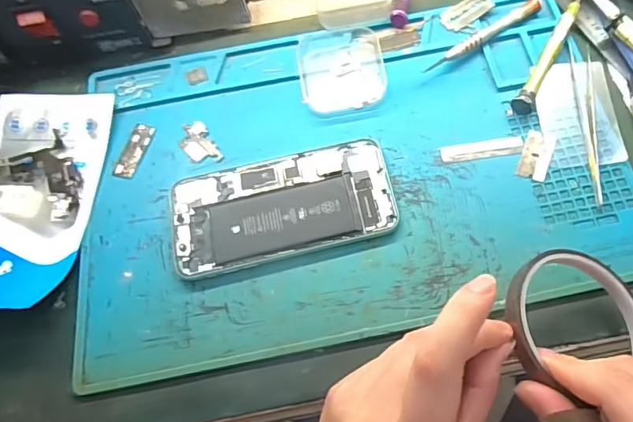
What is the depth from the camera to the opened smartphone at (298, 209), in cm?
32.7
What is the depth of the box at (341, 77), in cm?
36.6
